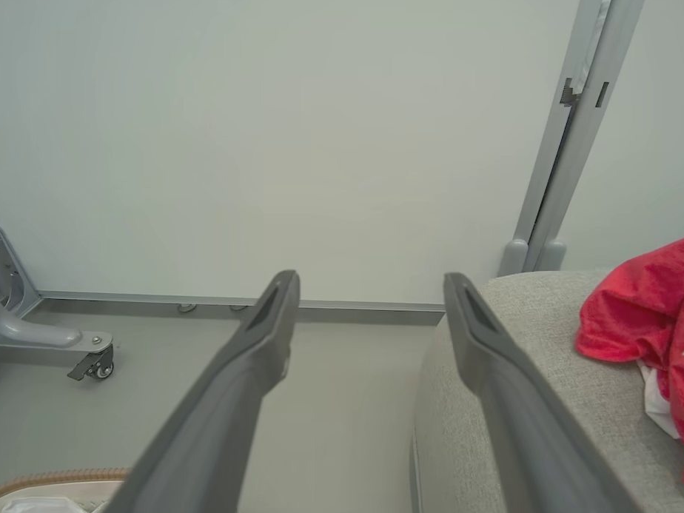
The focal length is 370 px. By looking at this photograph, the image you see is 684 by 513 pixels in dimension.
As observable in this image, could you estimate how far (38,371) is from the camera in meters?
0.672

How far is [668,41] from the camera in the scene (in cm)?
43.5

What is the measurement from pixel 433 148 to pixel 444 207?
10.2cm

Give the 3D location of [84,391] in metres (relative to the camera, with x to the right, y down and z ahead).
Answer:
(-0.445, 0.235, 0.636)

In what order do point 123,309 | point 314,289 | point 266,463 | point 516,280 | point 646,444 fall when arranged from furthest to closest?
1. point 123,309
2. point 314,289
3. point 266,463
4. point 516,280
5. point 646,444

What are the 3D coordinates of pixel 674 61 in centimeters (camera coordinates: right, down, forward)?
(44.8, -26.4, 44.7)

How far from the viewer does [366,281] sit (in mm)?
682

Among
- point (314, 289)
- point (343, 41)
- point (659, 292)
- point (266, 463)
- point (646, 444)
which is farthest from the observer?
point (314, 289)

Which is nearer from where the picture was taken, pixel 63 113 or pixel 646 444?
pixel 646 444

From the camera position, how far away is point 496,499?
0.228 meters

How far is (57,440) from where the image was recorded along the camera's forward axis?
564mm

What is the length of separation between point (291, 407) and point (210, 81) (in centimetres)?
51.7

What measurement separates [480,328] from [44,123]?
70.9cm

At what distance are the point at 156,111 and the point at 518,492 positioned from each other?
616 mm

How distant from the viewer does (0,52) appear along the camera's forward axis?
1.626 feet

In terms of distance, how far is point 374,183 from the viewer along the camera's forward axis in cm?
57.6

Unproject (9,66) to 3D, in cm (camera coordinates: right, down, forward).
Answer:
(-47.2, -27.0, 50.6)

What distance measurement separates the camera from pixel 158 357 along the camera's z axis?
699 mm

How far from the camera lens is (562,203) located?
57.3 centimetres

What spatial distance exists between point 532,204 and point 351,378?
1.413ft

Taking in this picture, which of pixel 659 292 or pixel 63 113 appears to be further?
pixel 63 113

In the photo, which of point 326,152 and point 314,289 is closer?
point 326,152

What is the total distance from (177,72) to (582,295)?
0.564 meters
